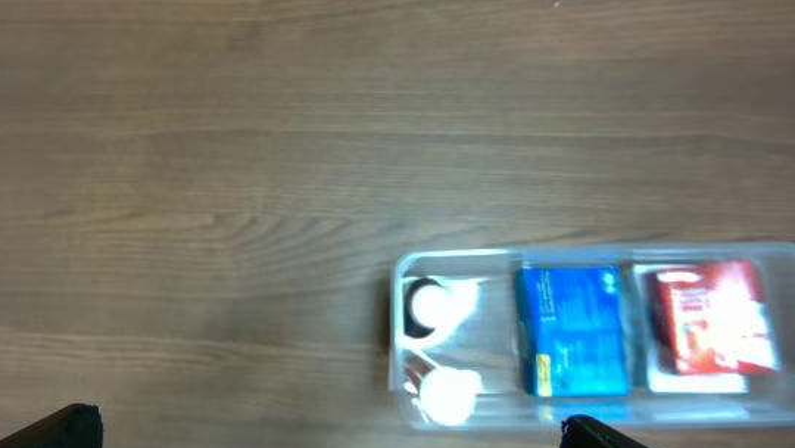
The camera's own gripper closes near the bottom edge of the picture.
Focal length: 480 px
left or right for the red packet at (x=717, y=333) right
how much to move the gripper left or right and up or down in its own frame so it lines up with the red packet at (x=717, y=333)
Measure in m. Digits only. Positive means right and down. [0.306, 0.142]
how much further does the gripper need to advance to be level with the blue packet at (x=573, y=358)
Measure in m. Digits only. 0.260
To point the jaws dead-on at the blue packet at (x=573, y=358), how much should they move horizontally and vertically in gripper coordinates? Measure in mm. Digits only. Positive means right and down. [209, 181]
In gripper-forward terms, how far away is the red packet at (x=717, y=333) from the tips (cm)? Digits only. 24.1
